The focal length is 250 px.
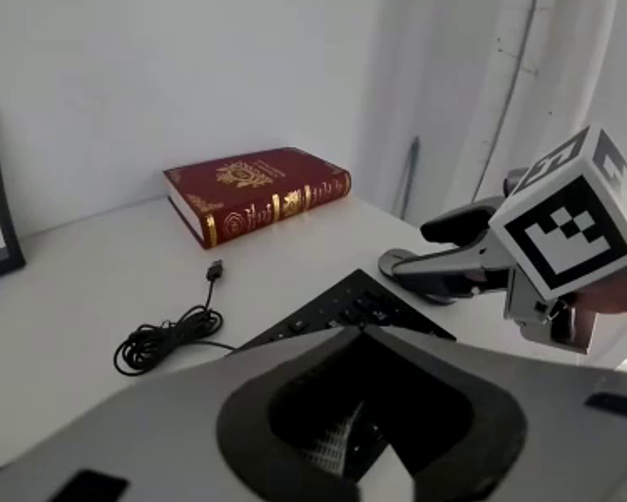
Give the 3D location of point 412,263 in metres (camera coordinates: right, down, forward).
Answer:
(0.083, 0.013, 0.206)

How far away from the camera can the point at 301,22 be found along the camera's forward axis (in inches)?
14.08

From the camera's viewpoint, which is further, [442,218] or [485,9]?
[485,9]

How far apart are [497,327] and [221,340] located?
28.1 cm

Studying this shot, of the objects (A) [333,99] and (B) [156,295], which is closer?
(B) [156,295]

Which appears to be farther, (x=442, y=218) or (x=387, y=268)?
(x=387, y=268)

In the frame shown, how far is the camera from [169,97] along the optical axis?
32.2 centimetres

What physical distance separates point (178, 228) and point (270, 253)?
14.1 centimetres

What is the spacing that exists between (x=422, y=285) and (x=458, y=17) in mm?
864

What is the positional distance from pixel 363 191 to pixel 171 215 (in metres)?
0.599

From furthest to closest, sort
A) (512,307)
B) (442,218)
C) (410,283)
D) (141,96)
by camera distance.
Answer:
(141,96), (442,218), (410,283), (512,307)

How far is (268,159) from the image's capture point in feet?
1.451

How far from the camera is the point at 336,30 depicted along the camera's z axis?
1.338 feet

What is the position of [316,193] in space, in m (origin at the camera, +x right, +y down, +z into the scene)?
(0.004, -0.091, 0.394)

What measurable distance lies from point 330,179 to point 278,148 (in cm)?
17.3

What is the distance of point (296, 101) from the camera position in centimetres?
46.3

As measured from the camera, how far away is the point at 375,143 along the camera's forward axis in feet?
2.324

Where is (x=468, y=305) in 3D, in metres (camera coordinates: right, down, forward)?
(0.177, 0.070, 0.264)

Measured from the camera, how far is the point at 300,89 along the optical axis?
1.480ft

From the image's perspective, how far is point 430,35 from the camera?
578 mm

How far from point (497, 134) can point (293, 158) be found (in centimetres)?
49.5

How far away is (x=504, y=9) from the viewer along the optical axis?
30.3cm

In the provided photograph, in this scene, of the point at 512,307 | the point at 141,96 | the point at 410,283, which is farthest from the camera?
the point at 141,96
